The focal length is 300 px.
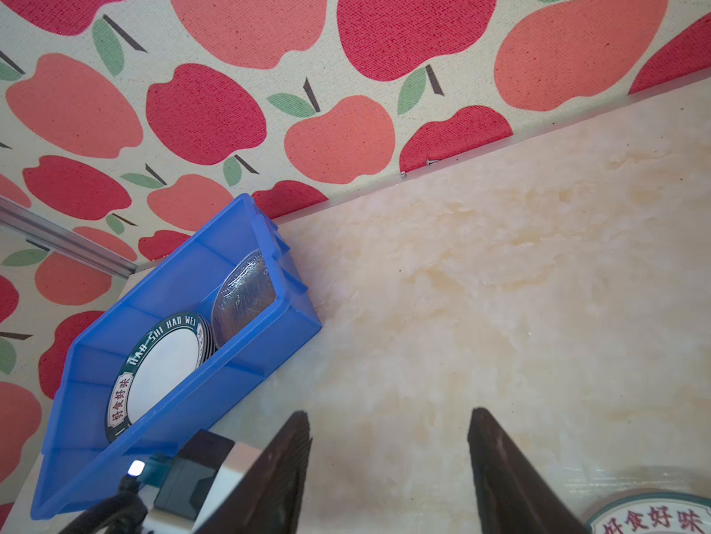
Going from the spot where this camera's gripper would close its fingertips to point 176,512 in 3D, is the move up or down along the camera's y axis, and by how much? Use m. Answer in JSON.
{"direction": "down", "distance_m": 0.080}

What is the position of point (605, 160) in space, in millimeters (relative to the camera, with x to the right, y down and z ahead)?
(300, -119, 321)

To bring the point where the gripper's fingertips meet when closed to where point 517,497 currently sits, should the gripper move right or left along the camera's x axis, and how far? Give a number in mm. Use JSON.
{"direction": "right", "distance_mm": 23}

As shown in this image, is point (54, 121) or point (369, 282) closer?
point (369, 282)

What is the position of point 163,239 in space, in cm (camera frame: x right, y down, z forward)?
(-43.4, -6.2, 73.6)

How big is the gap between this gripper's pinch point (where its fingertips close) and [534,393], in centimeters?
23.7

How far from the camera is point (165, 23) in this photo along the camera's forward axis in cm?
38.0

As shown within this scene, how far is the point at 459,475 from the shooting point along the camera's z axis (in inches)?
10.47

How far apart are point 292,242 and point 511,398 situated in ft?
1.329

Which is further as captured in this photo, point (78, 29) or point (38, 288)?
point (38, 288)

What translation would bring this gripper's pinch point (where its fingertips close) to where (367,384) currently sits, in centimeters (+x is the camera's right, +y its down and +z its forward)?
(0.7, 7.9, 25.4)

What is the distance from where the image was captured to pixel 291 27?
14.37 inches

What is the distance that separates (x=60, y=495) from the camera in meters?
0.372

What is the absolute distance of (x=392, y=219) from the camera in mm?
447

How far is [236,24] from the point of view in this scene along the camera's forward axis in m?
0.371

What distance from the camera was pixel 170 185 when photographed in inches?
23.47

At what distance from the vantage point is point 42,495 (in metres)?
0.391

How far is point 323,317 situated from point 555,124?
1.389ft

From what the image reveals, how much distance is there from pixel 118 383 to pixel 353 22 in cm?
59.4

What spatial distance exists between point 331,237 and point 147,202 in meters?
0.407

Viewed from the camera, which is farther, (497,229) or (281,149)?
(281,149)

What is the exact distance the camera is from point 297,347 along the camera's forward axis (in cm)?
41.9

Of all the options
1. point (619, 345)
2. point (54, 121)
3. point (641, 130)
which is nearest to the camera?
point (619, 345)

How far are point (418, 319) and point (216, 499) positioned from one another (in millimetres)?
239

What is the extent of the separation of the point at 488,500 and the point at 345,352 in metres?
0.326

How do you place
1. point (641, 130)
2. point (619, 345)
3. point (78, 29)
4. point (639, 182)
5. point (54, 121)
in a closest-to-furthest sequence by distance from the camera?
point (619, 345) < point (639, 182) < point (641, 130) < point (78, 29) < point (54, 121)

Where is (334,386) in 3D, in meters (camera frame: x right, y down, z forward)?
(-0.023, 0.135, 0.372)
